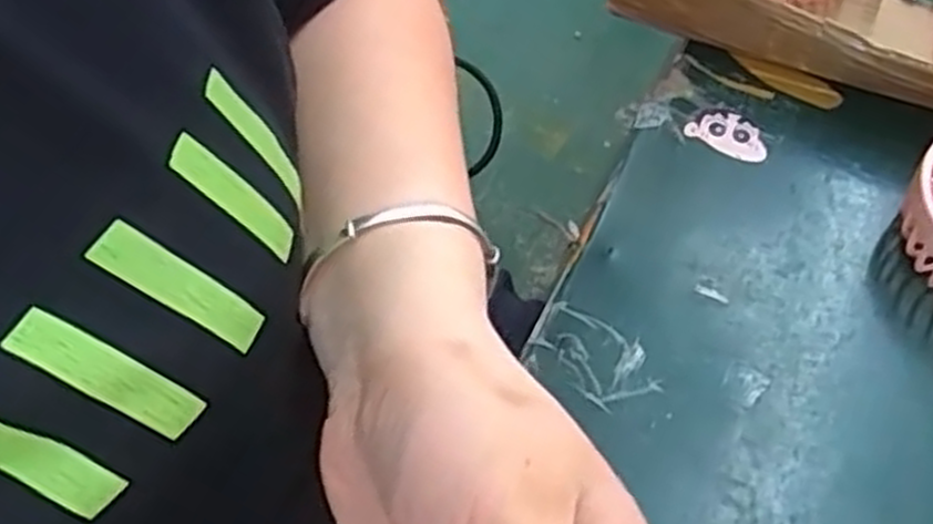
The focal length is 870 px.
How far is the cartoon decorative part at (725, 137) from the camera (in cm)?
42.7
